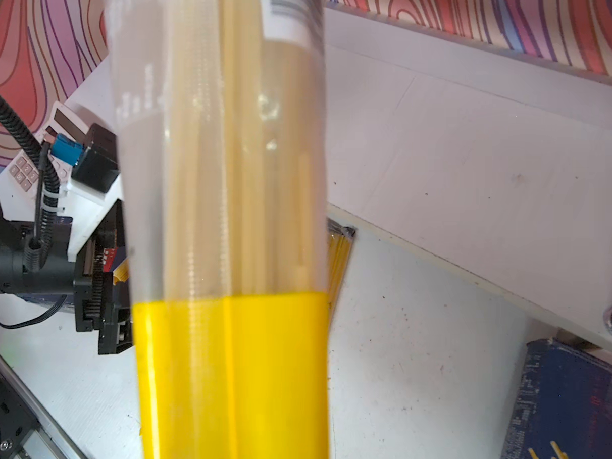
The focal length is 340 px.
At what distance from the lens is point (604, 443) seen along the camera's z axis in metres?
0.326

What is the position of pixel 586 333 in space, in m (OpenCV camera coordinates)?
(0.225, 0.082, 0.337)

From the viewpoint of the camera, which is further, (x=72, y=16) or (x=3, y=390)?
(x=72, y=16)

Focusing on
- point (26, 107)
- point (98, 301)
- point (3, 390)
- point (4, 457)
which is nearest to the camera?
point (98, 301)

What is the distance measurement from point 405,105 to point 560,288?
22.7 cm

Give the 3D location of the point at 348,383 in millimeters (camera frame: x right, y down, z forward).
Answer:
(41, 151, 366)

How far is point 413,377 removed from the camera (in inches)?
14.62

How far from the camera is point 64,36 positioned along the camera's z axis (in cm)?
55.9

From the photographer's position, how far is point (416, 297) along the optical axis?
0.406 m

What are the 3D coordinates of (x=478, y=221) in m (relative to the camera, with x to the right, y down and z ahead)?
(0.160, -0.006, 0.374)

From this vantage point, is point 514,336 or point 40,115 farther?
point 40,115

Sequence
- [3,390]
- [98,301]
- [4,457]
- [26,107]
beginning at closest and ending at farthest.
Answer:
1. [98,301]
2. [4,457]
3. [3,390]
4. [26,107]

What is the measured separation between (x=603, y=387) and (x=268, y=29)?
409mm

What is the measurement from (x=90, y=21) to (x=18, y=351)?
22.46 inches

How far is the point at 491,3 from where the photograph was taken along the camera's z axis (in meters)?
0.554

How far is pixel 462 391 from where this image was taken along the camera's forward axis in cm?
36.9

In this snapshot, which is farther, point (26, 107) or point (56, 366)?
point (26, 107)

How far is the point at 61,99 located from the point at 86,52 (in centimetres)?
9.9

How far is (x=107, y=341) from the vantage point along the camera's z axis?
235 mm

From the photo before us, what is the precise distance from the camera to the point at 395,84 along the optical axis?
0.448 meters

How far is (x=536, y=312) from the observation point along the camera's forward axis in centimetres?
34.7

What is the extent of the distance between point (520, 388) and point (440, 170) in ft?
0.681

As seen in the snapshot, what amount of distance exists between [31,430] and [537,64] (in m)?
0.802
